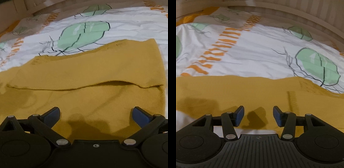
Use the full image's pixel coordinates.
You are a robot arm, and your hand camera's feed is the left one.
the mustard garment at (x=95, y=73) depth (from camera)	0.204 m
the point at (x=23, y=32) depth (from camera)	0.750 m
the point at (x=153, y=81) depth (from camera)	0.146 m
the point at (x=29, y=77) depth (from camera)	0.278 m
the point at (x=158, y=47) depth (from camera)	0.218 m
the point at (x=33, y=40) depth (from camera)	0.537 m
